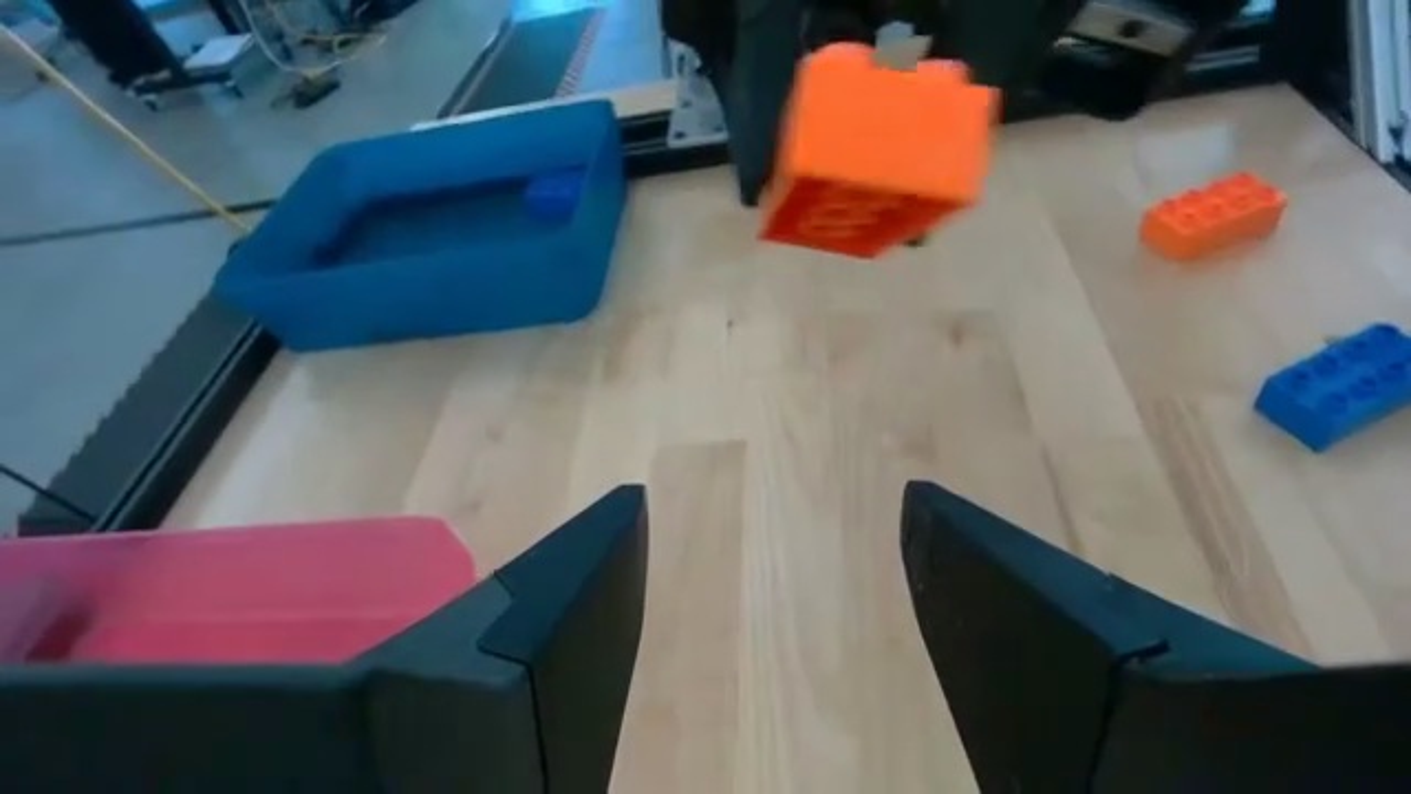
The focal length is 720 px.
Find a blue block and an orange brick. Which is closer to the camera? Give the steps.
Blue block: pixel (1345, 387), depth ≈ 30.1 cm
Orange brick: pixel (885, 142), depth ≈ 11.5 cm
Depths: 11.5 < 30.1
Closer: orange brick
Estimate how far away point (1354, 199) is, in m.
0.41
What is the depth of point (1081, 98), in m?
0.21
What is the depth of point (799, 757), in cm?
26.5
